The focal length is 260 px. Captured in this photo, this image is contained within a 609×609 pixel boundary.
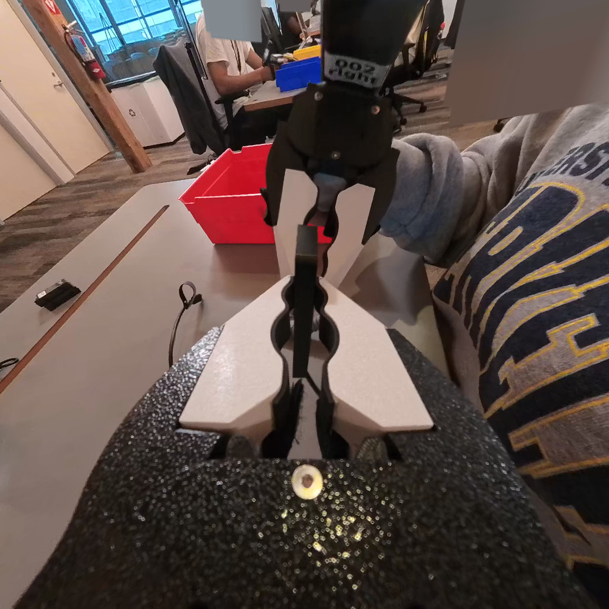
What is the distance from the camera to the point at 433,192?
26.4 centimetres

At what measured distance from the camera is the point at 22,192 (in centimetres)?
313.6

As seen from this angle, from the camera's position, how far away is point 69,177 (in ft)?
11.75

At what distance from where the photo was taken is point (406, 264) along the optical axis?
1.246 ft

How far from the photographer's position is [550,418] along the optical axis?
5.68 inches

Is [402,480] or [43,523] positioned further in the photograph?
[43,523]

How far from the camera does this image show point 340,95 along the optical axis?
0.17 meters

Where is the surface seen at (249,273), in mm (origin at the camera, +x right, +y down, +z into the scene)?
(-93, -52, 430)

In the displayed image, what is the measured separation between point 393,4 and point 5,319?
2.296 feet

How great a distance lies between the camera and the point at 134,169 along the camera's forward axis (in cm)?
320.8

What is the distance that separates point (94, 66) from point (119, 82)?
1210 millimetres

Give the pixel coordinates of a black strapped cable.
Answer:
(184,303)

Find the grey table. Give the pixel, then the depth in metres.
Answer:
(115, 330), 0.398 metres

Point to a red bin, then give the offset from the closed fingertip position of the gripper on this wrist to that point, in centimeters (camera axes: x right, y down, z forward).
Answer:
(231, 204), offset (-11.8, -14.5, 25.6)

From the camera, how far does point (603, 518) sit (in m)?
0.12

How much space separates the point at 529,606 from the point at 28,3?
4.16 meters

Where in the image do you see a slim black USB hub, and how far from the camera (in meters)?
(306, 251), 0.115 meters

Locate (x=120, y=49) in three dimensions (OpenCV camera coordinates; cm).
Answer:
(-276.3, -383.3, 383.4)

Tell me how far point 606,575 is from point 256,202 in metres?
0.46

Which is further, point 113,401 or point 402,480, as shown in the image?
point 113,401

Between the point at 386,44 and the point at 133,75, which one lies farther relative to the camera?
the point at 133,75
